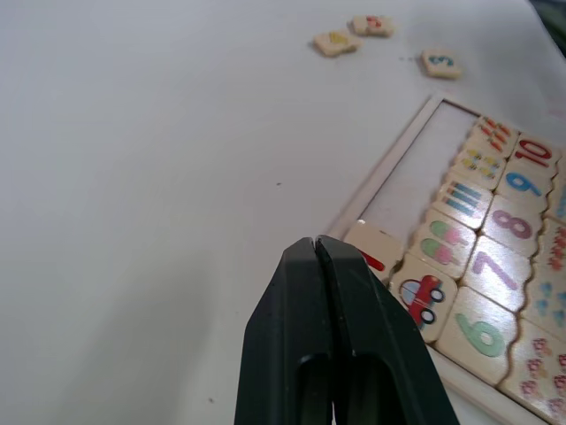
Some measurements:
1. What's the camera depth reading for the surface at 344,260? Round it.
3 in
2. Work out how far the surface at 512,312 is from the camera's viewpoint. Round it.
6 in
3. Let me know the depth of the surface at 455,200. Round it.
8 in
